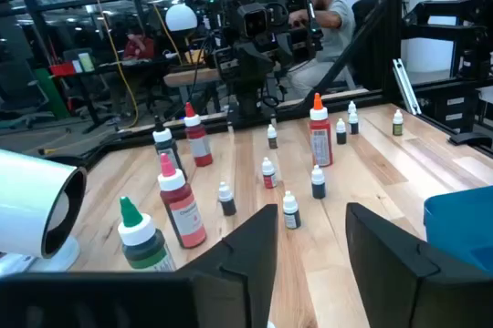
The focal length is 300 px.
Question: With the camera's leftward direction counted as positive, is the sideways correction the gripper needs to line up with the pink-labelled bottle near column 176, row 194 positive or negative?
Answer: Positive

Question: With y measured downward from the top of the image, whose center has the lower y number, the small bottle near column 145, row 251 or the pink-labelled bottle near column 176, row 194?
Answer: The pink-labelled bottle

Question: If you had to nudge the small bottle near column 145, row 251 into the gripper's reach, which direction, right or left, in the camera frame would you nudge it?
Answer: Right

